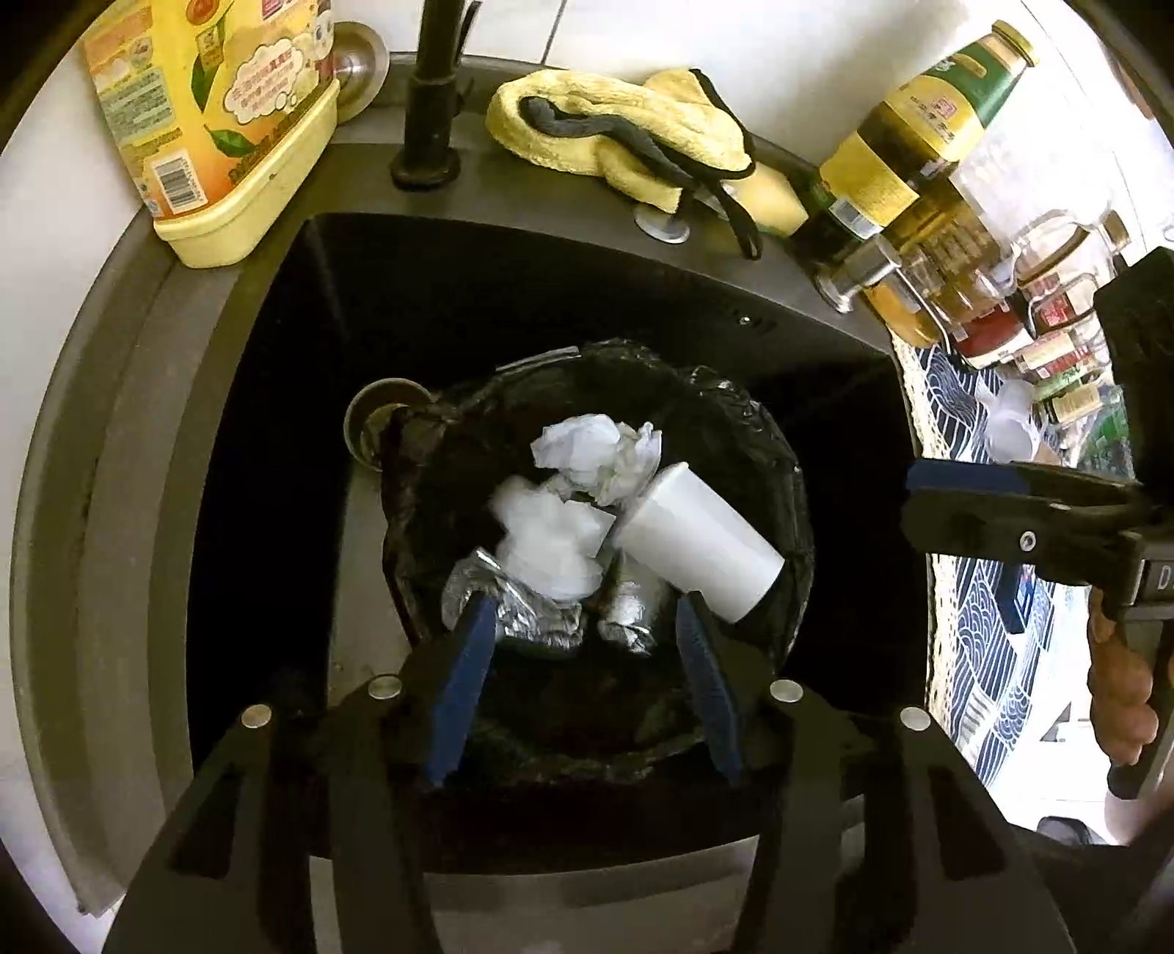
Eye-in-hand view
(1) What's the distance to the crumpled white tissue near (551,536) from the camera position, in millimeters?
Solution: 286 mm
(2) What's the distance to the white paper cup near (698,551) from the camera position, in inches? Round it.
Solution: 10 in
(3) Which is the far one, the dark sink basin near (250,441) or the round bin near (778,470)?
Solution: the round bin
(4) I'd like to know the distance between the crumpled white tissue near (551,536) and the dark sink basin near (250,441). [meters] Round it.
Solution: 0.19 m
